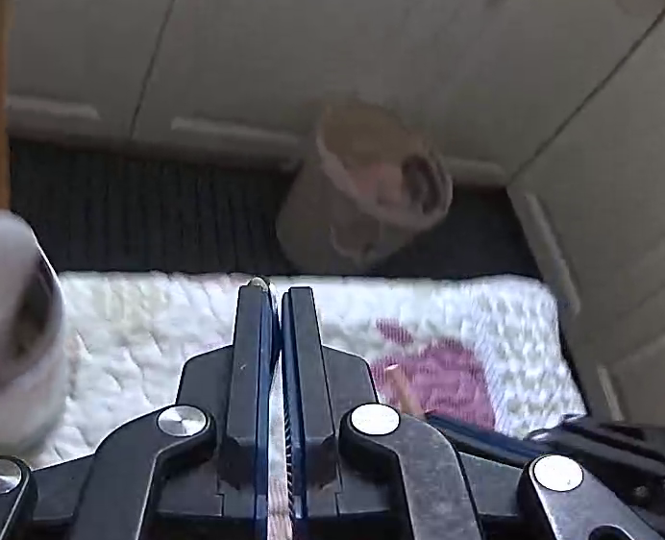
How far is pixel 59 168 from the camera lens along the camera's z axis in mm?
976

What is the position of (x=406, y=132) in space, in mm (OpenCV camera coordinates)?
(140, -255, 1086)

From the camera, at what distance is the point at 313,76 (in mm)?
975

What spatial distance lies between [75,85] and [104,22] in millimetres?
143

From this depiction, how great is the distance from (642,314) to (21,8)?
1.252m

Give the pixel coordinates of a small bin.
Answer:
[369, 186]

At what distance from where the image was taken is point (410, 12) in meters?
0.886

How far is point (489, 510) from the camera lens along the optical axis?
0.072 m

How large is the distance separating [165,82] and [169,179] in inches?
8.64

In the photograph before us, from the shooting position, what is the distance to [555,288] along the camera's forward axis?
130.4 centimetres

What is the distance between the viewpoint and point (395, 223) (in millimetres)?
927

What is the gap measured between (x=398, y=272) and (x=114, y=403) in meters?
0.843

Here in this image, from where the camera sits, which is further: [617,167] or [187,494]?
[617,167]

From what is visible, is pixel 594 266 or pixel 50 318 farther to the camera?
pixel 594 266

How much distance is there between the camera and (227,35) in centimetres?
84.9

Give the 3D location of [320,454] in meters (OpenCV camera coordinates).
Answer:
(-0.001, 0.026, 0.082)

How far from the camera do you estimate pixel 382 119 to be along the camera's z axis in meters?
1.070

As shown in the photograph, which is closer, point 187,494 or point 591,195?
point 187,494
